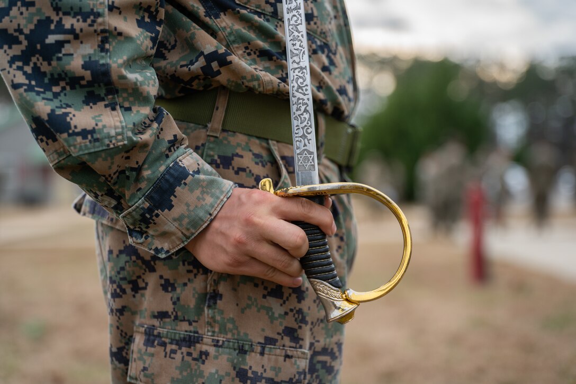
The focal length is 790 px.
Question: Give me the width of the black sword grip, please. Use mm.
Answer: 32 millimetres

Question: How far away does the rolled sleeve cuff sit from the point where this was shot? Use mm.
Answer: 836 millimetres

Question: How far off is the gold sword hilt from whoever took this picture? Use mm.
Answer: 821 millimetres

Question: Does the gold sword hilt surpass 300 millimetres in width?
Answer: no

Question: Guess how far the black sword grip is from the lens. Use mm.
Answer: 839 millimetres

